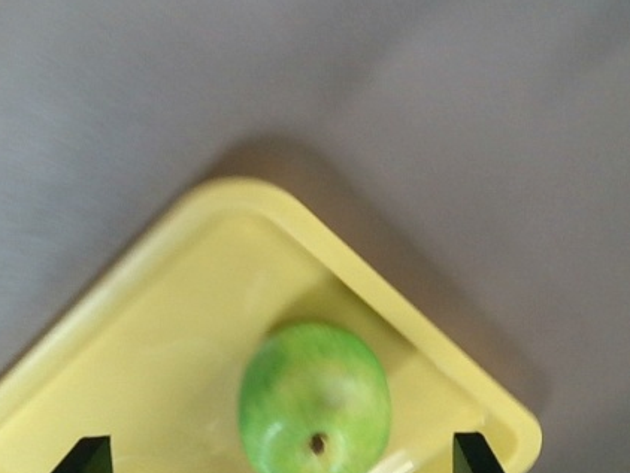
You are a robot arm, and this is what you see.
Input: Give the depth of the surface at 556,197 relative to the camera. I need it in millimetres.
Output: 295 mm.
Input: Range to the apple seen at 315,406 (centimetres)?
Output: 27.9 cm.
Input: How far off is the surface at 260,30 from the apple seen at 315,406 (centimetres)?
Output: 17.5 cm.
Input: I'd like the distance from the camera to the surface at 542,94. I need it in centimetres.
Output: 26.9 cm.
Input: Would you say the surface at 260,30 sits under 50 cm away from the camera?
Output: Yes.
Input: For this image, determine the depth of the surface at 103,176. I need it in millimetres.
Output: 280 mm.
